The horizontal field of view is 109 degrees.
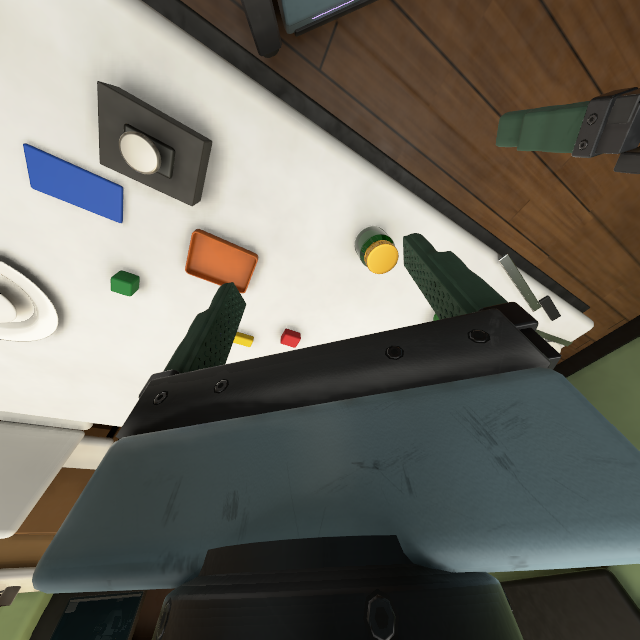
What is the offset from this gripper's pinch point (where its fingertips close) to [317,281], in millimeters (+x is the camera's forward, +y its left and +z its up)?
(399, 4, 62)

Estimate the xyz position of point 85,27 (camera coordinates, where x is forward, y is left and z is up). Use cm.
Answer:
(29.1, 30.1, 37.5)

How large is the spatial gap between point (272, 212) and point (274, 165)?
7.8cm

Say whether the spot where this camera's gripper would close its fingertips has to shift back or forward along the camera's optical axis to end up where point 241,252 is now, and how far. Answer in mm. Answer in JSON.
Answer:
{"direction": "forward", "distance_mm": 336}

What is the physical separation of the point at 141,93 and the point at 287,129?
0.695ft

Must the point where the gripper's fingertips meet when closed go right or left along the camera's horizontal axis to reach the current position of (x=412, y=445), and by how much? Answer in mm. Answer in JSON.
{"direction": "right", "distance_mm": 19}

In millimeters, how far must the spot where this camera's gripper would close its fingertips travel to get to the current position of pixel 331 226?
362

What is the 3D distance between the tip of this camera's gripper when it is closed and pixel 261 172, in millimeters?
358

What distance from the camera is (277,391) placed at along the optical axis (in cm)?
6.0

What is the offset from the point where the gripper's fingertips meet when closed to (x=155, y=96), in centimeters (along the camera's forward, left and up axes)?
(18.4, 24.0, 29.8)

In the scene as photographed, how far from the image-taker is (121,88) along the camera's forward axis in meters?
0.33

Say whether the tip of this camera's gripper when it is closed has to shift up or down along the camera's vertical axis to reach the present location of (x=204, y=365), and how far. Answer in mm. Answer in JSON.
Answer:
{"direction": "down", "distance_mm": 52}

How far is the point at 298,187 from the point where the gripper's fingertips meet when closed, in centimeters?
35.0

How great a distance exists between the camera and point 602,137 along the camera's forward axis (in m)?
0.12

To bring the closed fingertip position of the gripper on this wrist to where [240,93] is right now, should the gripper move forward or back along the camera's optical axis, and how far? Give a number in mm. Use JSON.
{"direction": "forward", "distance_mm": 190}

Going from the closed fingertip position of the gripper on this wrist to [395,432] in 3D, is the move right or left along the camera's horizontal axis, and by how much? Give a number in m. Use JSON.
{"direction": "right", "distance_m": 0.017}

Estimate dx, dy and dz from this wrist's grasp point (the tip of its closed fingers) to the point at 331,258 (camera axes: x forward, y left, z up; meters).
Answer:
(0.366, -0.028, 0.109)

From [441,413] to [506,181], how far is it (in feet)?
5.22

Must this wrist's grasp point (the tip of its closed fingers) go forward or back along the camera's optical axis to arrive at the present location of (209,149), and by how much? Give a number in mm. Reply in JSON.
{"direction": "forward", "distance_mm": 217}

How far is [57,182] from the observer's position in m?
0.38
